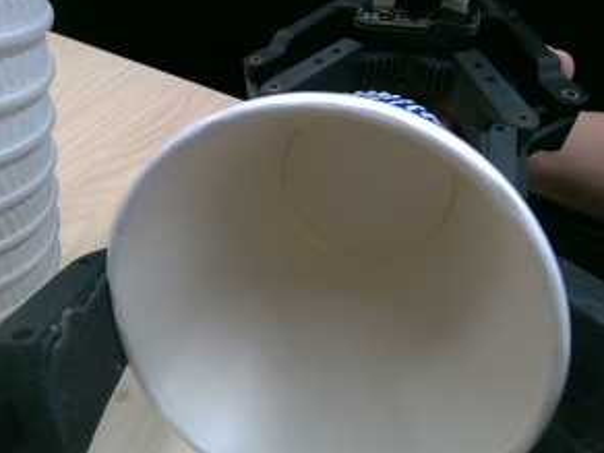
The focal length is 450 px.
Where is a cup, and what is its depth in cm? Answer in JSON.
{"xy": [338, 288], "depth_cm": 11.7}
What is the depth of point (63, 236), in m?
0.278
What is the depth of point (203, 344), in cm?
9.5
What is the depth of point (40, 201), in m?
0.146
